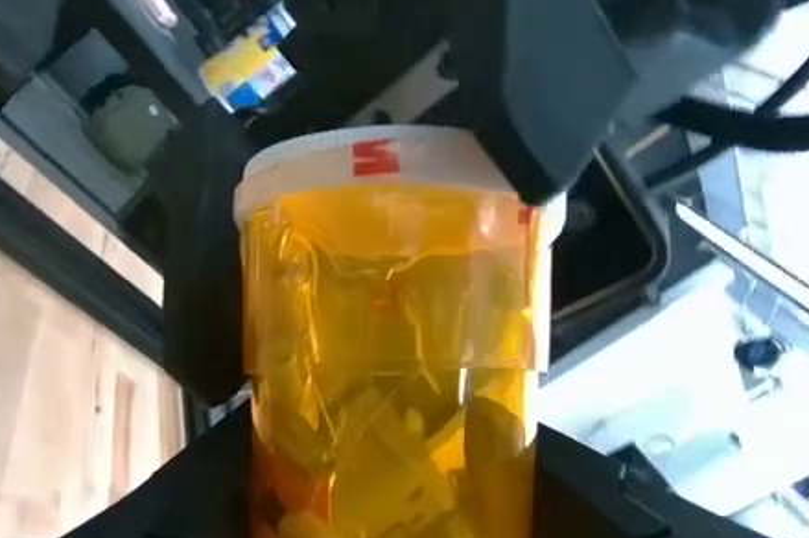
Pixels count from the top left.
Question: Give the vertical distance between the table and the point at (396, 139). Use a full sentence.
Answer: Measured up from the table, the point at (396, 139) is at 0.306m.

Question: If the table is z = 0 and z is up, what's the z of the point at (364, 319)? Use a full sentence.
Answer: Measured up from the table, the point at (364, 319) is at 0.291m.

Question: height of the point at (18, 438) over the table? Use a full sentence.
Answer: Measured up from the table, the point at (18, 438) is at 0.000m.

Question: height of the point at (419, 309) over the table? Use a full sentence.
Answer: Measured up from the table, the point at (419, 309) is at 0.297m.

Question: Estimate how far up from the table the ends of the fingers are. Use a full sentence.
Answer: The fingertips are 0.278m off the table.

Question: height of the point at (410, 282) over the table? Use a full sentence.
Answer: Relative to the table, the height of the point at (410, 282) is 0.298m.

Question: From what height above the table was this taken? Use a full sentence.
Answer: The camera is 0.302m above the table.

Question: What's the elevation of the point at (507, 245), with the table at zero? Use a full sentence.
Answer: The point at (507, 245) is 0.310m above the table.

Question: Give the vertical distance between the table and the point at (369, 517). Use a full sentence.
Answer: Relative to the table, the height of the point at (369, 517) is 0.278m.

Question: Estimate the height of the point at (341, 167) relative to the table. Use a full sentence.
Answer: Relative to the table, the height of the point at (341, 167) is 0.299m.

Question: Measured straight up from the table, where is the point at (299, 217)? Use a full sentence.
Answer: The point at (299, 217) is 0.291m above the table.

